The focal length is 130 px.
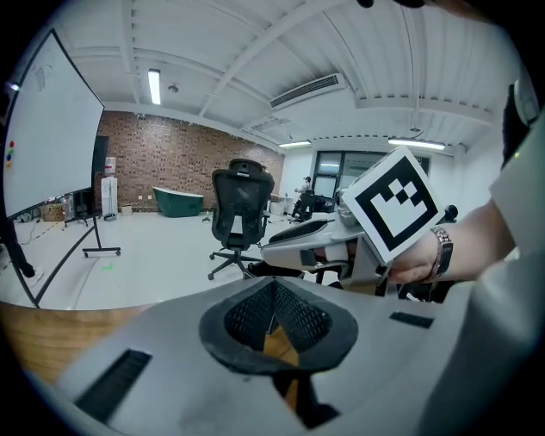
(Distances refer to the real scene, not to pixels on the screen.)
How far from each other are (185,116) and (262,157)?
2946 millimetres

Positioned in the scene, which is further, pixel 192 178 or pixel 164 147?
pixel 192 178

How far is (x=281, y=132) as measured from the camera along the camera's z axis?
152.74 inches

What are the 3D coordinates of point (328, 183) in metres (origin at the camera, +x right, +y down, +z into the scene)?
(2.033, -1.234, 4.418)

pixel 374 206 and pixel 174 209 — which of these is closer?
pixel 374 206

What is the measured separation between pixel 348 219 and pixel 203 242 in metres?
2.27

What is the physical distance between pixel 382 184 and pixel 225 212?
119.8 cm

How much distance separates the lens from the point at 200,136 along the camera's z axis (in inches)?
119.53

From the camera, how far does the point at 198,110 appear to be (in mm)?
2716

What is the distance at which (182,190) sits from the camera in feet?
10.33

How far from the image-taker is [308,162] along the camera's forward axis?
457.4 centimetres

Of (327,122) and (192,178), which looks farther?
(192,178)

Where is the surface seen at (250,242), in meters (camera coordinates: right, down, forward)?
(-0.209, 0.230, 1.193)

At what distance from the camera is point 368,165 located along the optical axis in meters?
3.38

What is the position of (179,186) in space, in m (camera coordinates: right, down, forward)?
(-2.539, -0.853, 3.049)

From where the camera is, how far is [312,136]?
12.695ft

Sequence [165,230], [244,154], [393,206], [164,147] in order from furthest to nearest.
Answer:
1. [244,154]
2. [164,147]
3. [165,230]
4. [393,206]

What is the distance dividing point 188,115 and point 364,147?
5240 millimetres

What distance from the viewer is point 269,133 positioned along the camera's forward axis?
410.4 cm

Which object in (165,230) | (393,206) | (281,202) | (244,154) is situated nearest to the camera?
(393,206)

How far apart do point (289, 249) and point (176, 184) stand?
3.97 metres

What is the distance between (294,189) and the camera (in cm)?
505.4

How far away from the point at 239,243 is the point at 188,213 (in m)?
2.65
